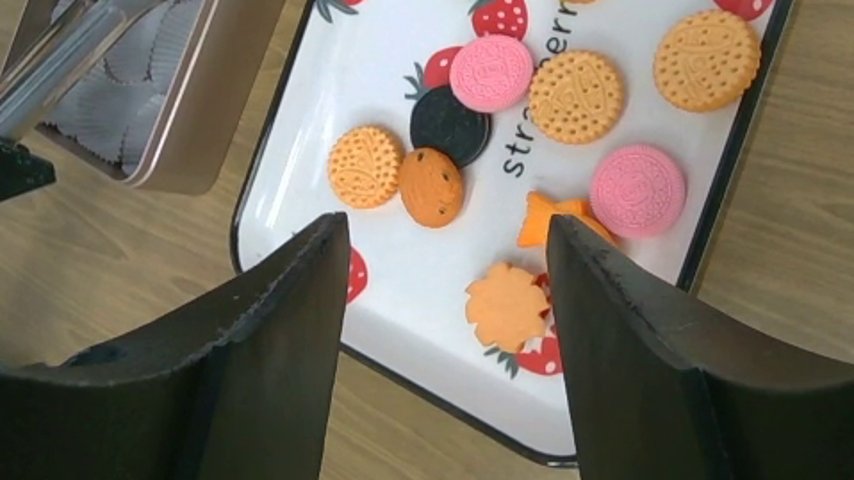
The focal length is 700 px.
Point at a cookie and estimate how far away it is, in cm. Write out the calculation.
Location: (580, 97)
Edge pixels: (528, 97), (624, 97)
Size in the image = 624 - 528 = 96 px
Actual size ~ 4.8 cm
Depth = focal length * actual size / size in the image = 700 * 4.8 / 96 = 35.0 cm
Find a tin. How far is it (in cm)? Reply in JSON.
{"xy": [234, 65], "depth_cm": 44.4}
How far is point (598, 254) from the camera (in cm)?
11.7
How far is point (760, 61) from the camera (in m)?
0.30
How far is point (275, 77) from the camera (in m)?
0.46
